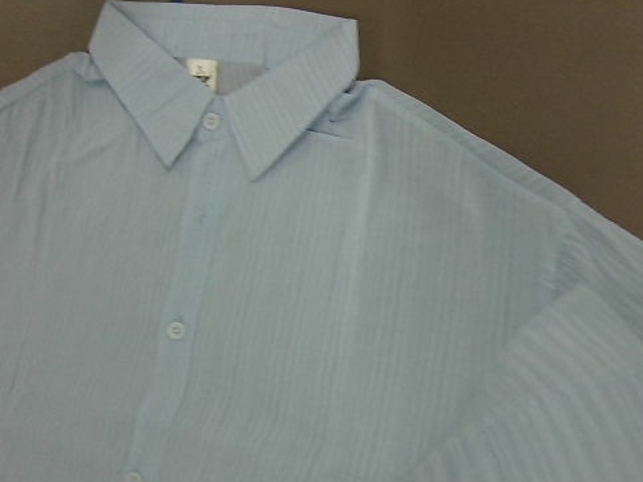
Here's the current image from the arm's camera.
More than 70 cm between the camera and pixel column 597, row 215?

no

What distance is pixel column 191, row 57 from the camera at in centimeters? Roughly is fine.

roughly 45 cm

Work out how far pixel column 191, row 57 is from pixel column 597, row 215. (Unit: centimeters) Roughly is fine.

roughly 30 cm

